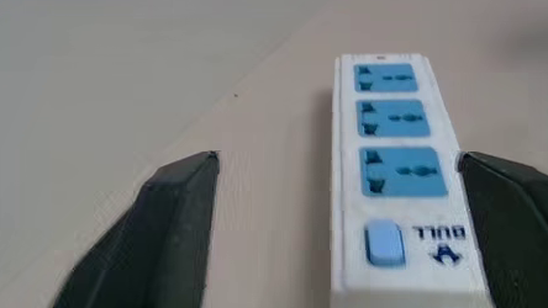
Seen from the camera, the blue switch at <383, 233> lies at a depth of 169 millimeters.
